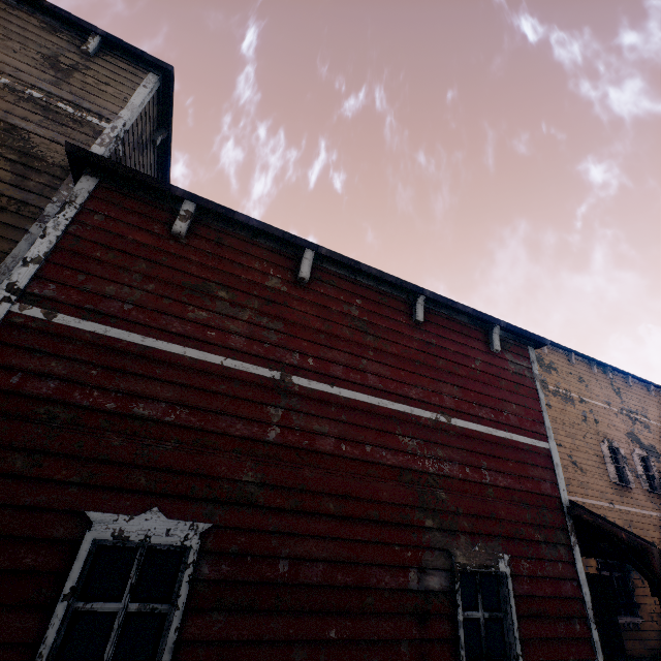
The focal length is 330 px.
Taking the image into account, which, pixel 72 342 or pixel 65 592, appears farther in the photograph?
pixel 72 342

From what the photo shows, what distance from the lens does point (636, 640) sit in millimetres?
9797

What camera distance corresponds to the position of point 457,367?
18.5ft

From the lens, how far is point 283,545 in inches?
135

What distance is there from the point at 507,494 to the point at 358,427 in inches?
104

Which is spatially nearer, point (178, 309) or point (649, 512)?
point (178, 309)

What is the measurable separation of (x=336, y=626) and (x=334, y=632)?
5 cm

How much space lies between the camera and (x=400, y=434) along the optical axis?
15.0 ft

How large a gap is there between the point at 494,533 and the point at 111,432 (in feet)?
16.2

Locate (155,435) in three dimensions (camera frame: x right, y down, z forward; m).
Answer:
(-1.78, 1.07, 3.36)

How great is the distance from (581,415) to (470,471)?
38.6 feet

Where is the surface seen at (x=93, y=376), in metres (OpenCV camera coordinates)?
(-2.40, 0.46, 3.34)

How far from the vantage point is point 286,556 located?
3.39 m

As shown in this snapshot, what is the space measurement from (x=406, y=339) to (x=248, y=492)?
325 cm

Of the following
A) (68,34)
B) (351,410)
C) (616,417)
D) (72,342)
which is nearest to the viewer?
(72,342)

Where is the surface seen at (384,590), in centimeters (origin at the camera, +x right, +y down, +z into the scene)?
(60, 289, 367)

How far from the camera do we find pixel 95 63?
20.5 ft

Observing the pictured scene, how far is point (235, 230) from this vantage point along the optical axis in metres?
4.82

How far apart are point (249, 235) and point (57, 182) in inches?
119

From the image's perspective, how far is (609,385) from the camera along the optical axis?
1516 cm

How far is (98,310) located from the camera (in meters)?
3.61

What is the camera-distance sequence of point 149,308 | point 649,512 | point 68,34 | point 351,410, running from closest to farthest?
point 149,308, point 351,410, point 68,34, point 649,512

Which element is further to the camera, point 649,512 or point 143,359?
point 649,512
